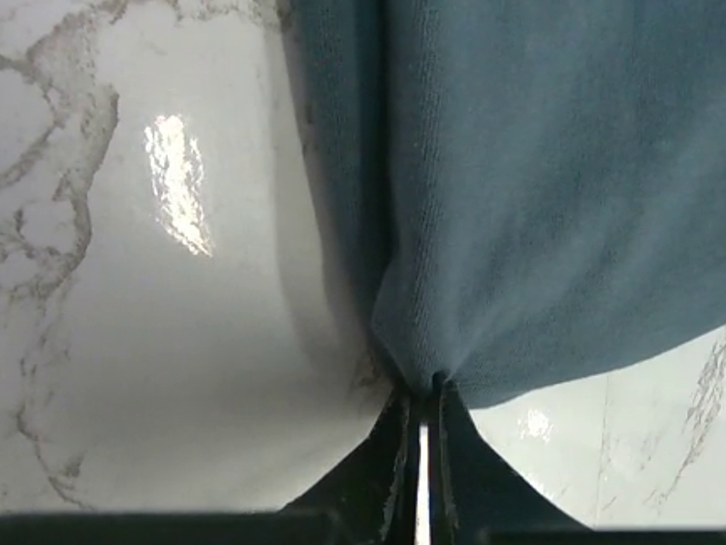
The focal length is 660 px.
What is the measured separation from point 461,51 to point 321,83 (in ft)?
0.093

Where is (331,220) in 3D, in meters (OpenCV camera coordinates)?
(-0.006, -0.010, 0.129)

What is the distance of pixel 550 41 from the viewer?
14.1cm

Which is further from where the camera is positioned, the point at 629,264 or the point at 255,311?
the point at 629,264

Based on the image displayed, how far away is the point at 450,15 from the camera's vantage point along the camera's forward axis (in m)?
0.123

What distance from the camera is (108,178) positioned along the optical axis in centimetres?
10.7

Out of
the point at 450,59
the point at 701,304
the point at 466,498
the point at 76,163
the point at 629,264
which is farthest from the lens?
the point at 701,304

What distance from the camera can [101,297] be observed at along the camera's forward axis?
11.1cm

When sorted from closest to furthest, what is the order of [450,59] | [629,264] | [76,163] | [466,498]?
[466,498], [76,163], [450,59], [629,264]

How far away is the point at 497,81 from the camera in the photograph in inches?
5.29

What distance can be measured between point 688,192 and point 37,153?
0.512 ft

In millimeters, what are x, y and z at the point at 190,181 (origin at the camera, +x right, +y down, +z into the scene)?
(-28, -15, 114)

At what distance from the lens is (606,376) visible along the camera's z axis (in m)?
0.193

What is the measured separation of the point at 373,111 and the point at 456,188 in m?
0.022

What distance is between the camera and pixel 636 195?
165 millimetres

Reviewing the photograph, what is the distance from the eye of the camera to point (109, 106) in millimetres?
105

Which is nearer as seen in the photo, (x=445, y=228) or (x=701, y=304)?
(x=445, y=228)

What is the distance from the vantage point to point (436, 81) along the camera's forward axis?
12.5cm

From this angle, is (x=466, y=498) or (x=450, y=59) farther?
(x=450, y=59)

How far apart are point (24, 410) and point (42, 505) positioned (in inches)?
0.72

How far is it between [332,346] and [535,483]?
3.55 inches

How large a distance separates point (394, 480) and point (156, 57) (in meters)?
0.073

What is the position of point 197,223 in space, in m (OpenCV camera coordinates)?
(-0.028, -0.008, 0.116)
